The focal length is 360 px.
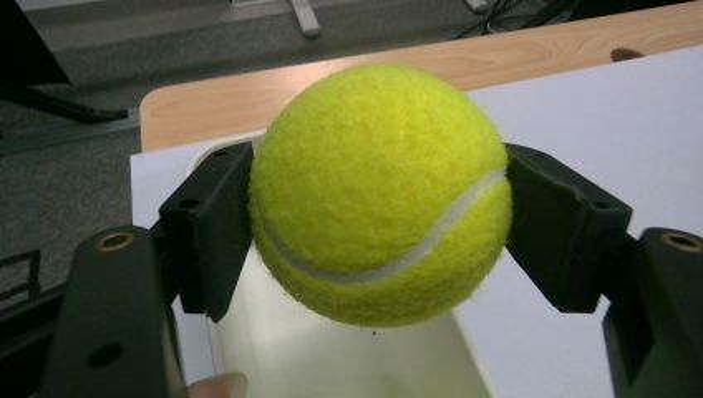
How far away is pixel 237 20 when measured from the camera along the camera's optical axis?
1.461m

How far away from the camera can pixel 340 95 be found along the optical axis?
6.7 centimetres

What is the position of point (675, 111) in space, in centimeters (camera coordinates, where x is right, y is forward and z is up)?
(32.4, 35.7, 8.7)

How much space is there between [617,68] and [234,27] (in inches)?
55.20

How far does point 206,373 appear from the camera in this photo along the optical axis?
0.209 meters

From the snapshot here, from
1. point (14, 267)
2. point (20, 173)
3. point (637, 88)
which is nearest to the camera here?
point (637, 88)

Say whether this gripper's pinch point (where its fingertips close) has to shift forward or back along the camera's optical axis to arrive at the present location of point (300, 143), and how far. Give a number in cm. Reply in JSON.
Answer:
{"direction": "back", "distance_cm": 4.1}

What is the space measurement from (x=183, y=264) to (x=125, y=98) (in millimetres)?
1390

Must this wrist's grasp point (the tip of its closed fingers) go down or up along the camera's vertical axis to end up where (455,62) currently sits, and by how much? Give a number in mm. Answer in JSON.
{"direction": "up", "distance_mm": 151}

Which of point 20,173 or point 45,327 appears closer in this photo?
point 45,327

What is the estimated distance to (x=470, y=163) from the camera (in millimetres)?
65

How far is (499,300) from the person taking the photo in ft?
0.803

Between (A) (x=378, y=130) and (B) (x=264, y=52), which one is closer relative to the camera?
(A) (x=378, y=130)

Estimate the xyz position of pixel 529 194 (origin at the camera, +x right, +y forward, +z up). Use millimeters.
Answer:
(43, 87, 1)

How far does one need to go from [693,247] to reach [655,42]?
548 millimetres

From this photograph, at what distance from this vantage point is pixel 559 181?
7.9cm

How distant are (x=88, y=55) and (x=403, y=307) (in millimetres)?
1653

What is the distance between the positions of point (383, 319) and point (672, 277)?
0.051 m

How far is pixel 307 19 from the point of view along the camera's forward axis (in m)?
1.441

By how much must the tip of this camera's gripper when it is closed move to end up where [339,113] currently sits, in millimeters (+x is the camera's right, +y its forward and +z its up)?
(-7, -43, 11)

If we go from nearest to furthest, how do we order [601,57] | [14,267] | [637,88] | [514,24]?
[637,88] < [601,57] < [14,267] < [514,24]

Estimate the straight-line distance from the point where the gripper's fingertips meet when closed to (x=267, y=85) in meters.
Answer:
0.298

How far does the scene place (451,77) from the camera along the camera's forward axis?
39.6cm

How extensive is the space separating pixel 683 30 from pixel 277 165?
647mm

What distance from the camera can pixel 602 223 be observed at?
0.236 feet

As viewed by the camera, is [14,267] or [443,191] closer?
[443,191]

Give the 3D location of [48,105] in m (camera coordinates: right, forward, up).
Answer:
(-0.871, 1.027, 0.270)
